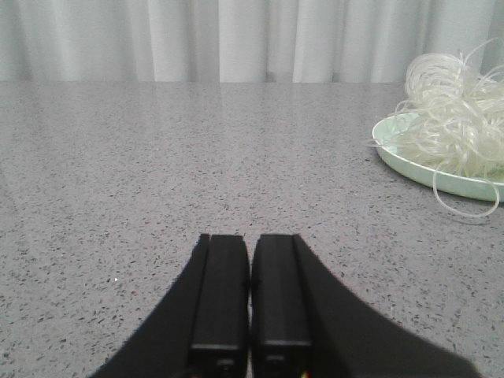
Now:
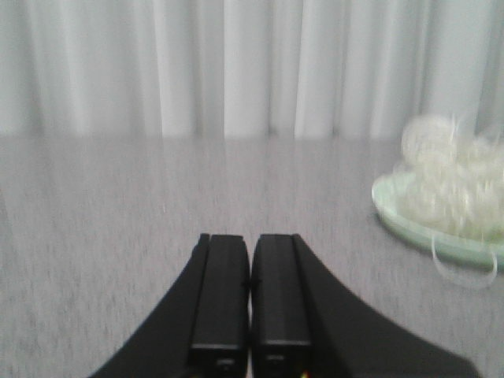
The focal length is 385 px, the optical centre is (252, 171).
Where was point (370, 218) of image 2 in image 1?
[370, 157]
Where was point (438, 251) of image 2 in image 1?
[439, 187]
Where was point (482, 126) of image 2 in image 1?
[486, 69]
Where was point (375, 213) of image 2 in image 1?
[374, 154]
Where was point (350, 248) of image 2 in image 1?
[348, 187]
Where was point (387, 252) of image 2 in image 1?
[387, 190]
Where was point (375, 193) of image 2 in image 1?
[375, 133]
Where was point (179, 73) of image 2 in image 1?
[170, 12]
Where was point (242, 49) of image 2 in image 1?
out of view
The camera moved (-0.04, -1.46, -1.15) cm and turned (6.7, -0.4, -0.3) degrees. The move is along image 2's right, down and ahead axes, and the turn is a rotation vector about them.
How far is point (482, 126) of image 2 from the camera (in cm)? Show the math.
In image 1: (486, 69)
Lens distortion: small
Corrected for the turn = (486, 69) rotated by (-6.7, 0.4, 0.3) degrees = (485, 117)
Parallax in y = 117 - 126 = -9 px, too small to triangulate
Depth by eye ≈ 71.3 cm
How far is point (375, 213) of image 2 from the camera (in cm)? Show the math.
In image 1: (374, 154)
Lens distortion: small
Corrected for the turn = (374, 154) rotated by (-6.7, 0.4, 0.3) degrees = (377, 200)
Parallax in y = 200 - 213 = -13 px
Pixels from centre = 200 - 171 = 29 px
Depth = (focal length * move down - pixels from centre * move ahead) / parallax = (385 * (-1.46) - 29 * (-1.15)) / (-13) = (-562.1 - (-33.35)) / (-13) = -528.75 / (-13) = 40.7 cm
